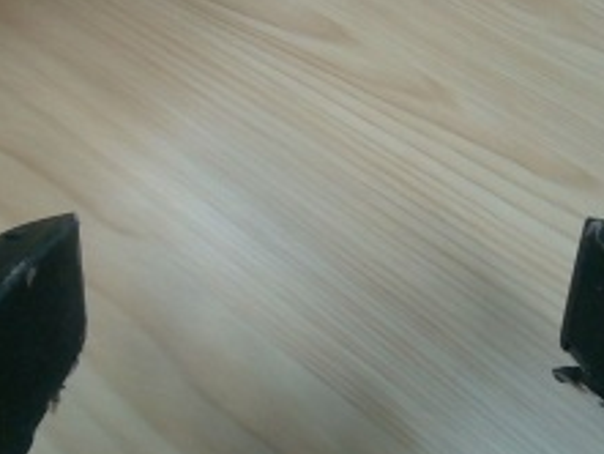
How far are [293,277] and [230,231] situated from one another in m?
0.020

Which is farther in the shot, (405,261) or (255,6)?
(255,6)

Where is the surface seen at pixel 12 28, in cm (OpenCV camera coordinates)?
(-8.8, -6.0, 17.4)

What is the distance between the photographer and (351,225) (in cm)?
15.6

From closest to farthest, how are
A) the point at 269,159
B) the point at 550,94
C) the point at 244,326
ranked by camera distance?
the point at 244,326, the point at 269,159, the point at 550,94

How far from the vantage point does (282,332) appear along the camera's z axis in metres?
0.140

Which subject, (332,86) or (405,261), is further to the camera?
(332,86)

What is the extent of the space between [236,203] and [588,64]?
0.126 metres

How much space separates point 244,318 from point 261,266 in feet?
0.047

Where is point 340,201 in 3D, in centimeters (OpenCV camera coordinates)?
(1.0, -0.7, 16.0)

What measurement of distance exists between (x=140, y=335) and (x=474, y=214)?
0.092m

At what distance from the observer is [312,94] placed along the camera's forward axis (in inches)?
6.94

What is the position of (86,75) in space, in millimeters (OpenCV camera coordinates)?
(-63, -44, 170)

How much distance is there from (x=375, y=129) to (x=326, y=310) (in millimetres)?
58

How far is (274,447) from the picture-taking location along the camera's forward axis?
12.8 cm

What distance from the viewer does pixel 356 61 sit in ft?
0.606

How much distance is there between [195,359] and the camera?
0.135 meters

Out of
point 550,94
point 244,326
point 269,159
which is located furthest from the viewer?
point 550,94

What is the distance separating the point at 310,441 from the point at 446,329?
4.3 cm

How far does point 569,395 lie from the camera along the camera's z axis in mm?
142

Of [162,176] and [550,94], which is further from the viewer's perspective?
[550,94]

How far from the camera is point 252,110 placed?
0.171 m

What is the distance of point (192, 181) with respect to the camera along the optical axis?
0.514 feet
